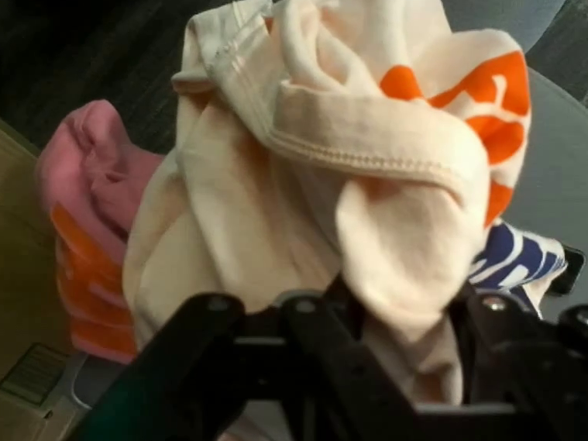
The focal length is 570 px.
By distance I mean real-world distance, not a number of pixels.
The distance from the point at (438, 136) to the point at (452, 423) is 0.070 m.
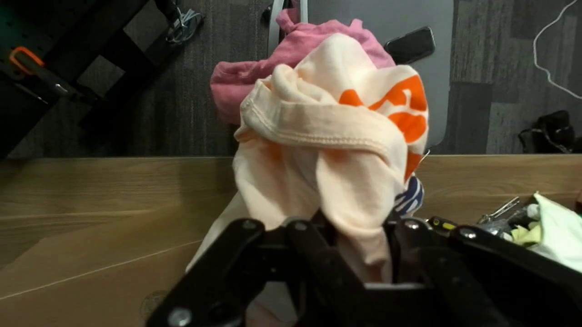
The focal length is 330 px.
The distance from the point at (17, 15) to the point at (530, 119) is 2.147 m.
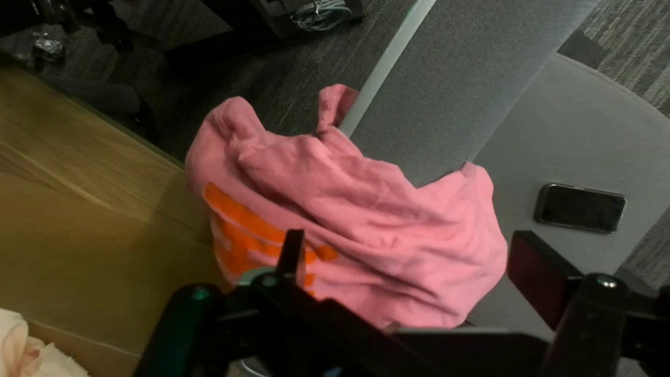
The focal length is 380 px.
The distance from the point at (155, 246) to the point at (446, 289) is 0.429 m.
